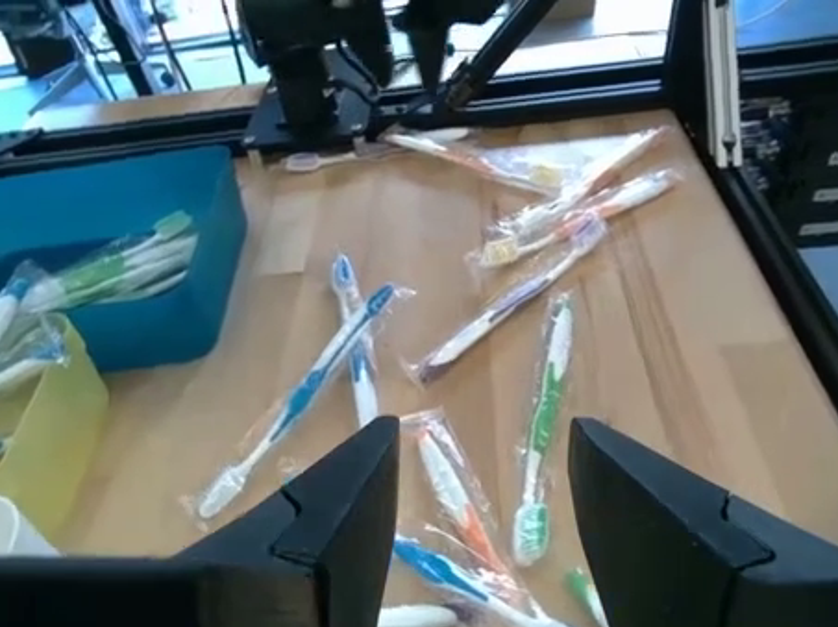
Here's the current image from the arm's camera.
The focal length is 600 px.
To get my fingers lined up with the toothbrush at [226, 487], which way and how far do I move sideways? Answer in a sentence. I need to move sideways to line up with the toothbrush at [226, 487], and the move is 12.4 cm to the left.
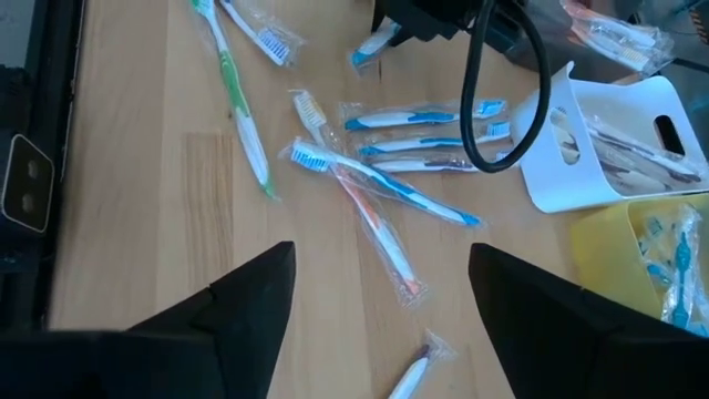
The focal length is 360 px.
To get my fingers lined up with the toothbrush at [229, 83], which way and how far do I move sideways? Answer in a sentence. I need to move sideways to line up with the toothbrush at [229, 83], and the move is 10.5 cm to the left.
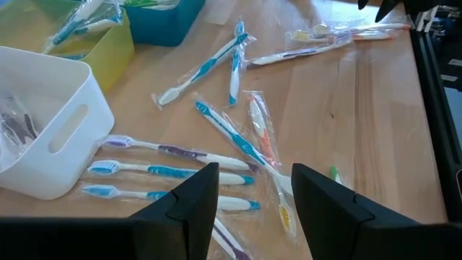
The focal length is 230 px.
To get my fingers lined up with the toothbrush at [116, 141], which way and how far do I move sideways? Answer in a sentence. I need to move sideways to line up with the toothbrush at [116, 141], and the move is 15.0 cm to the left.
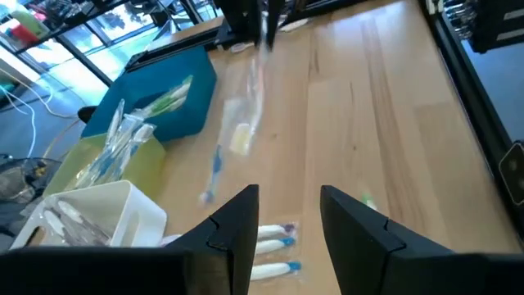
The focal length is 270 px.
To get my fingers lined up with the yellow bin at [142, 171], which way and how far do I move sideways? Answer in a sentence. I need to move sideways to line up with the yellow bin, and the move is 20.1 cm to the left.
